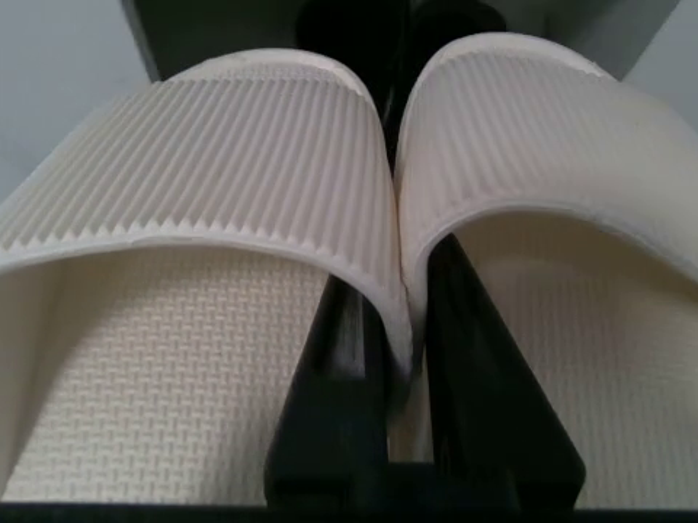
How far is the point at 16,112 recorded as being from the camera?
36.0 centimetres

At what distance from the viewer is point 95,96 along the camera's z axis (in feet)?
1.08

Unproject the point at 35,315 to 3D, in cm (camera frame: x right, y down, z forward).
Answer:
(-8.0, 1.4, 12.3)

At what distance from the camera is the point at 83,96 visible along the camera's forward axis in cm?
33.2

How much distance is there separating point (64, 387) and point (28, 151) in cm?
36.2

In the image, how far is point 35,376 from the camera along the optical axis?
12.6 centimetres

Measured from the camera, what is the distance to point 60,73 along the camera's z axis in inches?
12.45

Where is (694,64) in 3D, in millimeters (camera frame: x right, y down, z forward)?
(152, -87, 203)

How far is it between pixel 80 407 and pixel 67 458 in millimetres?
12

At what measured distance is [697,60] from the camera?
0.20 meters

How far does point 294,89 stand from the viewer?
0.15 metres

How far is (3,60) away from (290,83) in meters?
0.27

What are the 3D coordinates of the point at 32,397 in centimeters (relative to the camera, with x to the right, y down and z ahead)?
(-8.1, 3.5, 12.4)

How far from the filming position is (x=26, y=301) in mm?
118

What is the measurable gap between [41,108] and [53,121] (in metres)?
0.01

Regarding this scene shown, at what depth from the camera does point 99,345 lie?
0.12 metres
